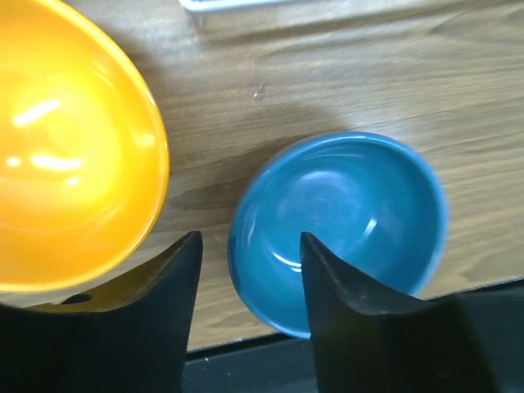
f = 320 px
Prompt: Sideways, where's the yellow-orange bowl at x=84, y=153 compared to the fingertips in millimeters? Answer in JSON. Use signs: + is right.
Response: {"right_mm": -77}

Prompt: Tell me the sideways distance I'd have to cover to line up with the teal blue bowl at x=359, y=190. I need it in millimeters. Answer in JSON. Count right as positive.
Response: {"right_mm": 65}

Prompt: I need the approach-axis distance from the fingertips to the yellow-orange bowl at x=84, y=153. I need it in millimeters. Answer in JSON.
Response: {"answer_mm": 30}

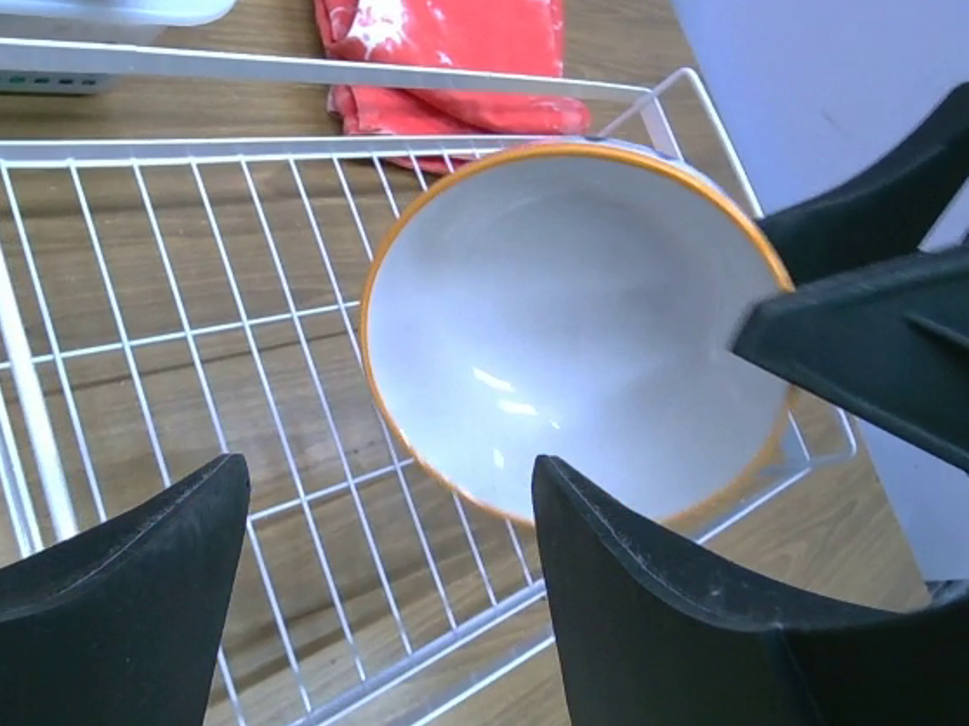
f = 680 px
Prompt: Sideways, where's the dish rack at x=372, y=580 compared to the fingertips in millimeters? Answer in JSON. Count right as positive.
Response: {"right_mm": -17}

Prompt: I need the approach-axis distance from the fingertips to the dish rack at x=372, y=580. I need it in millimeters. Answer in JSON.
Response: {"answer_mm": 69}

